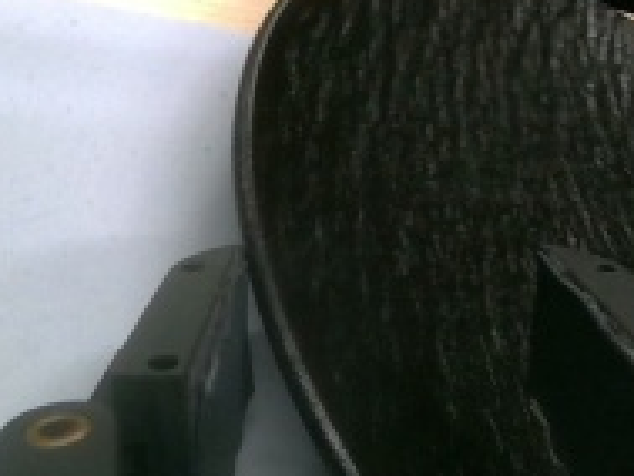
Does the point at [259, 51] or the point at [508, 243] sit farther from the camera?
the point at [508, 243]
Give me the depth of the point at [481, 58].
18.3 centimeters
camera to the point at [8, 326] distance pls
10.4 centimeters
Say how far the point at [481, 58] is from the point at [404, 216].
7.3 centimeters
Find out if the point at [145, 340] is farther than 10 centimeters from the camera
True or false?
false
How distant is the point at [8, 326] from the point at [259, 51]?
5.8 centimeters
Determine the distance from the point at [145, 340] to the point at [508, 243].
9.6 centimeters
